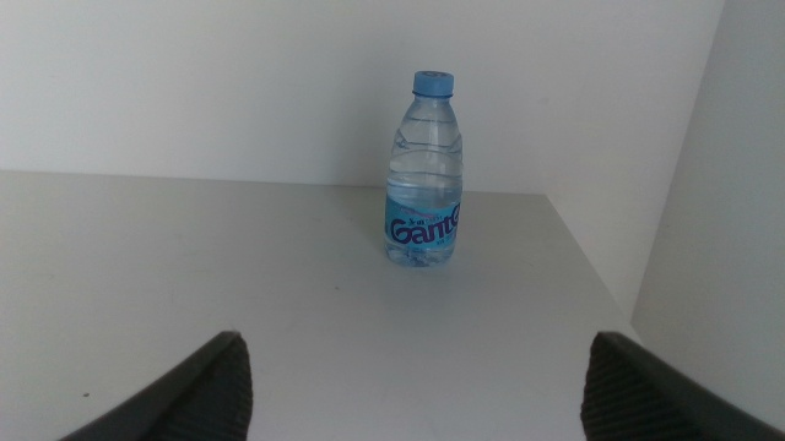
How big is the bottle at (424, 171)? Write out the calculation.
Real span ≈ 16.9 cm
Opposite edges: (420, 265), (430, 71)
Span in pixels = √((430 − 420)² + (265 − 71)²) = 194 px
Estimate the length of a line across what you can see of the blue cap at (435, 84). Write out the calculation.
Real span ≈ 3.3 cm
Opposite edges: (413, 84), (453, 84)
Span in pixels = 453 − 413 = 40 px
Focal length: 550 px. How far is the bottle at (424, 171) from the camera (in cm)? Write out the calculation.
Depth = focal length × real span / span in pixels = 550 × 16.9 / 194 = 47.9 cm
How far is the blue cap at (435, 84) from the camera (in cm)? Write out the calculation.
Depth = focal length × real span / span in pixels = 550 × 3.3 / 40 = 45.4 cm
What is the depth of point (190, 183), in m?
0.63
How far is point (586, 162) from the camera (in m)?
0.67
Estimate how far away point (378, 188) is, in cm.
66.8
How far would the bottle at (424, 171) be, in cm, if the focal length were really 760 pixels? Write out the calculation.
Depth = focal length × real span / span in pixels = 760 × 16.9 / 194 = 66.2 cm
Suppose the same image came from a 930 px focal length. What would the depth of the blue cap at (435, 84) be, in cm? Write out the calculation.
Depth = focal length × real span / span in pixels = 930 × 3.3 / 40 = 76.7 cm
